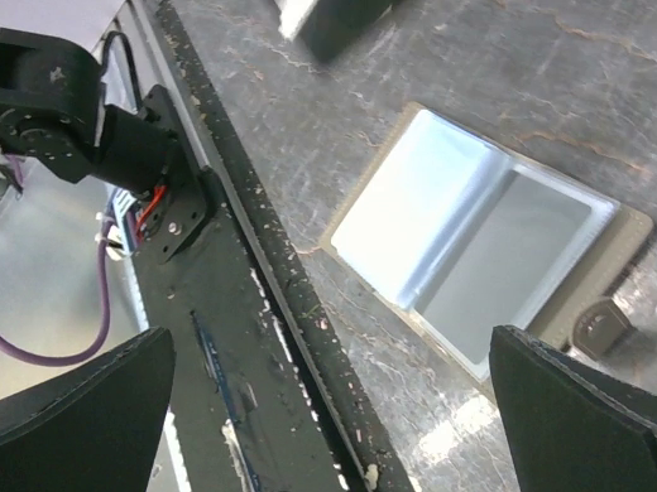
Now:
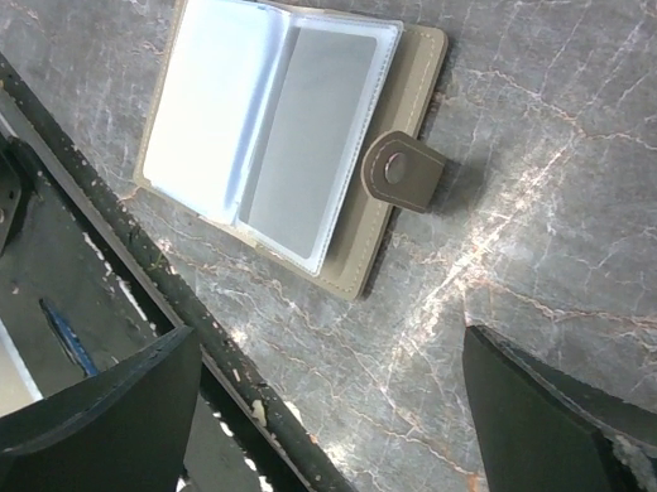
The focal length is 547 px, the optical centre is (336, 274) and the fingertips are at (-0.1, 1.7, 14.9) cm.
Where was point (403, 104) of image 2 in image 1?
[598, 265]
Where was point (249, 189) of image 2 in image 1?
[432, 287]
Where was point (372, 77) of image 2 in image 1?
[579, 237]
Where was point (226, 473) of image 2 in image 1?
out of view
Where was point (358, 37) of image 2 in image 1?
[574, 200]
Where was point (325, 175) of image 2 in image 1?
[513, 301]
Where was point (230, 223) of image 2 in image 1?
[403, 308]
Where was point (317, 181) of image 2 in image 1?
[504, 302]
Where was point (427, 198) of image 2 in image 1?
[603, 350]
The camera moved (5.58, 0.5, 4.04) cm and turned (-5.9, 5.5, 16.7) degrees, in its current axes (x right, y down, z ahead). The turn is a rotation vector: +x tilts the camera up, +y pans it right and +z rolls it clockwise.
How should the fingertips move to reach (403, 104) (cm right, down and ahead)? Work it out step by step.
Same point in image 1: (598, 265)
Lens distortion: small
Without the rotation = (598, 265) rotated by (5.9, -5.5, -16.7) degrees = (519, 145)
Disparity in x = 519 − 403 = 116 px
Pixels from centre = 519 − 336 = 183 px
Depth = (focal length × move right − pixels from centre × move ahead) ÷ disparity = (547 × 5.58 − 183 × 4.04) ÷ 116 = (3052.26 − 739.32) ÷ 116 = 2312.94 ÷ 116 = 19.9 cm
Right of the camera = (x − centre x) × depth ÷ focal length = (403 − 336) × 19.9 ÷ 547 = 2.4 cm
Down from the camera = (y − centre y) × depth ÷ focal length = (104 − 274) × 19.9 ÷ 547 = -6.2 cm
Offset = (right, down, depth) − fingertips = (2.4, -6.2, 19.9) − (-0.1, 1.7, 14.9) = (2.5, -7.9, 5.0) cm
If I closed now, would that point be between the fingertips? no
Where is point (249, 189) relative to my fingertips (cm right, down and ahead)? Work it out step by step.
Same point in image 1: (432, 287)
Lens distortion: small
Without the rotation = (432, 287) rotated by (5.9, -5.5, -16.7) degrees = (371, 211)
Disparity in x = 371 − 249 = 122 px
Pixels from centre = 371 − 336 = 35 px
Depth = (focal length × move right − pixels from centre × move ahead) ÷ disparity = (547 × 5.58 − 35 × 4.04) ÷ 122 = (3052.26 − 141.4) ÷ 122 = 2910.86 ÷ 122 = 23.9 cm
Right of the camera = (x − centre x) × depth ÷ focal length = (249 − 336) × 23.9 ÷ 547 = -3.8 cm
Down from the camera = (y − centre y) × depth ÷ focal length = (189 − 274) × 23.9 ÷ 547 = -3.7 cm
Offset = (right, down, depth) − fingertips = (-3.8, -3.7, 23.9) − (-0.1, 1.7, 14.9) = (-3.7, -5.4, 9.0) cm
If I closed now, would that point be between the fingertips? no
